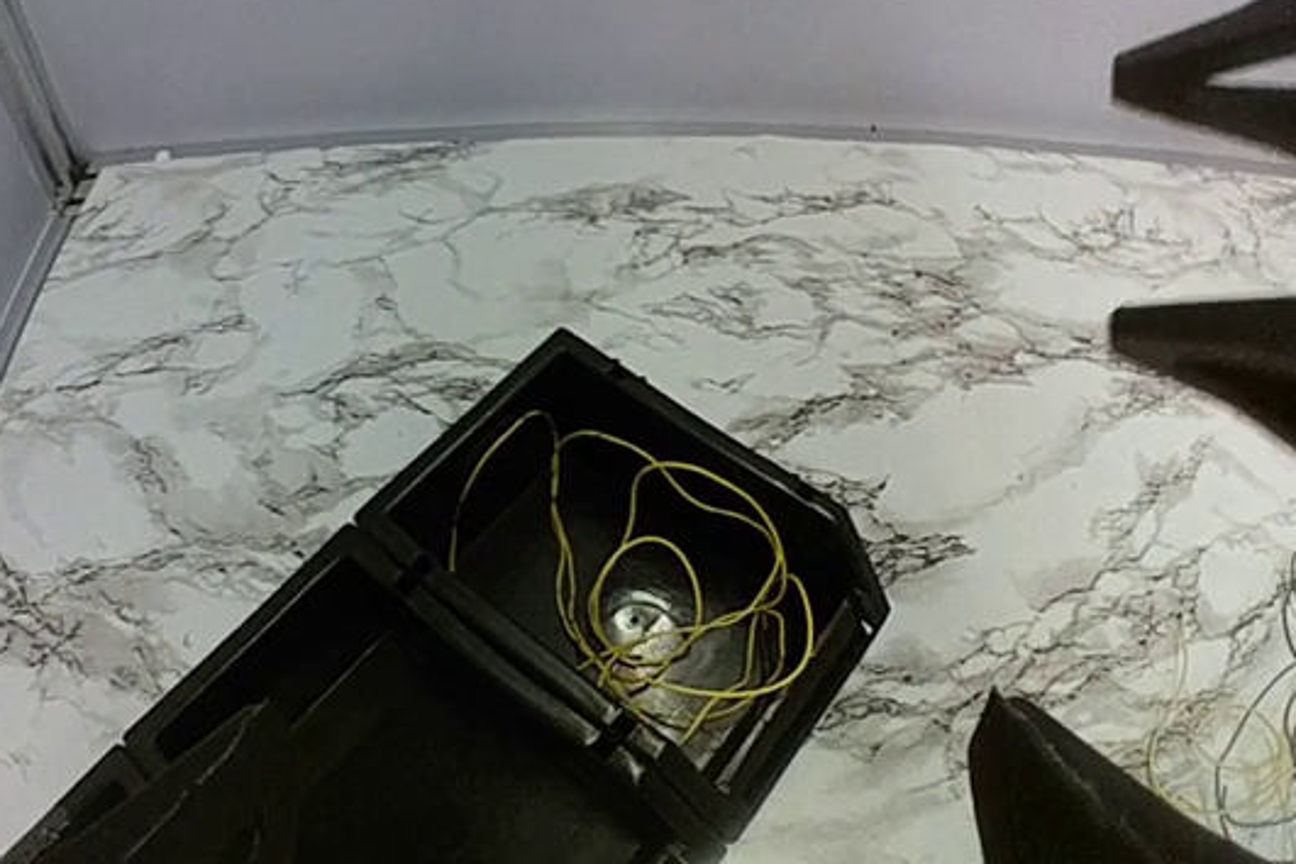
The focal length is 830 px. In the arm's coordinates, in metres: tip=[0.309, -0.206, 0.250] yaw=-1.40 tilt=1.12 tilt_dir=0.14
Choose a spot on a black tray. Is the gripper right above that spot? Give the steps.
Black tray: at (616, 396)
Where the gripper would land: (594, 860)
Error right in the picture ≈ 0.005 m
Error up in the picture ≈ 0.175 m
Picture right, in the arm's axes = (cos(yaw), sin(yaw)) = (cos(-1.40), sin(-1.40)) = (0.170, -0.985)
Picture up, in the arm's axes = (-sin(yaw), cos(yaw)) = (0.985, 0.170)
Move = error right × picture right + error up × picture up = 0.005 × (0.170, -0.985) + 0.175 × (0.985, 0.170) = (0.173, 0.025) m
Goal = tip + move = (0.309, -0.206) + (0.173, 0.025) = (0.482, -0.181) m
Length of the move = √(0.173² + 0.025²) = 0.175 m
Lined up (within 0.02 m)? 0.175 ≥ 0.02, so no
